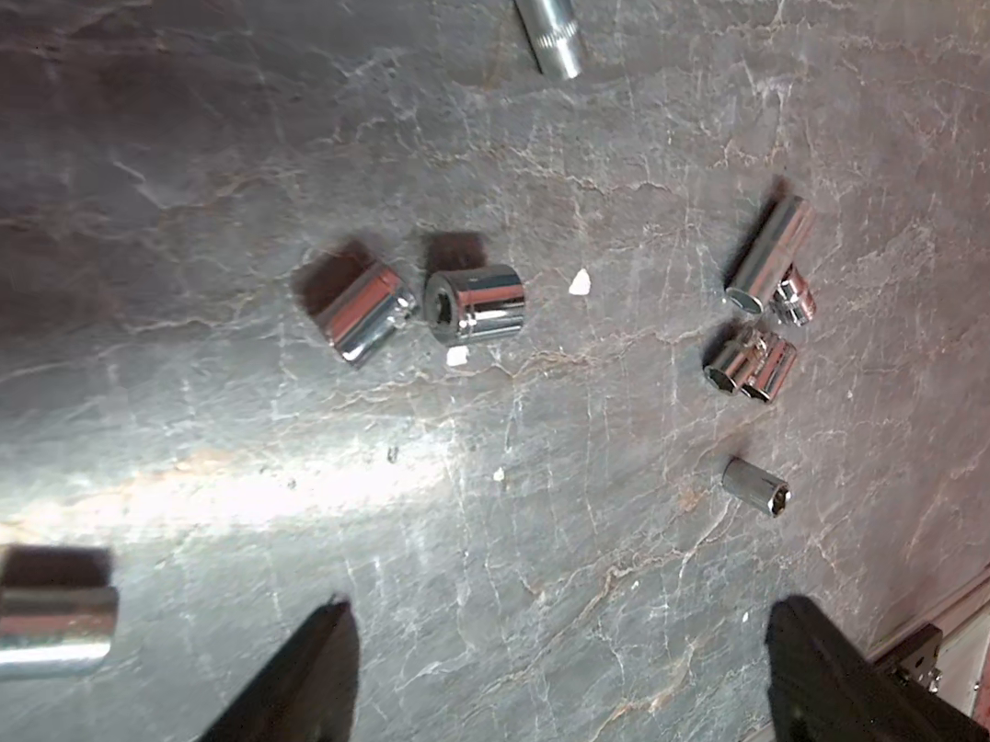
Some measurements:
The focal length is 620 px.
Q: Excluding the object nearer the left edge of the view, which one remains, the short socket seen at (542, 1) or the long silver socket seen at (787, 227)?
A: the long silver socket
Q: If a second camera were placed far out along the first camera's view direction, facing back at it, which object would it see as more distant, the short socket seen at (542, 1) or the long silver socket seen at (787, 227)?
A: the short socket
Q: Sweeping a sheet leftward across the whole view, which ends up covered last: the short socket seen at (542, 1) or the long silver socket seen at (787, 227)?
A: the short socket
Q: Leaving out the nearer of the long silver socket seen at (787, 227) and the short socket seen at (542, 1) to the camera, is the long silver socket seen at (787, 227) the one left?
A: yes
